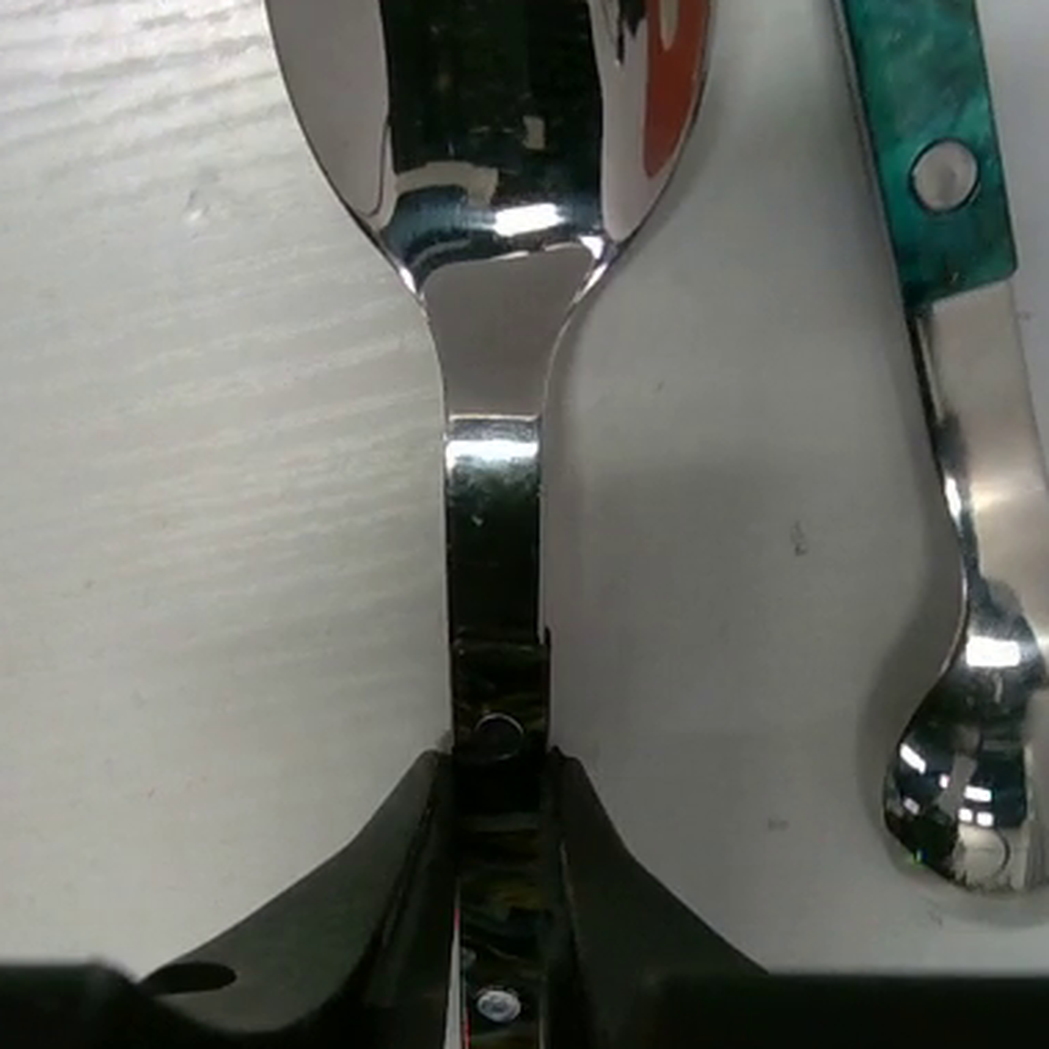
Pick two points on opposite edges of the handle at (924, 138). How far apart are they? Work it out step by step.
Real span ≈ 1.2 cm
Opposite edges: (870, 149), (995, 125)
Span in pixels = √((995 − 870)² + (149 − 125)²) = 127 px
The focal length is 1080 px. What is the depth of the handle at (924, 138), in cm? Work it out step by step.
Depth = focal length × real span / span in pixels = 1080 × 1.2 / 127 = 10.2 cm
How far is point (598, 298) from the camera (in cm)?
12.3
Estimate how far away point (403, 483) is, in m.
0.134
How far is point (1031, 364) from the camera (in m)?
0.126
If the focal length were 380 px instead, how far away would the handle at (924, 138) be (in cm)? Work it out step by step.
Depth = focal length × real span / span in pixels = 380 × 1.2 / 127 = 3.6 cm
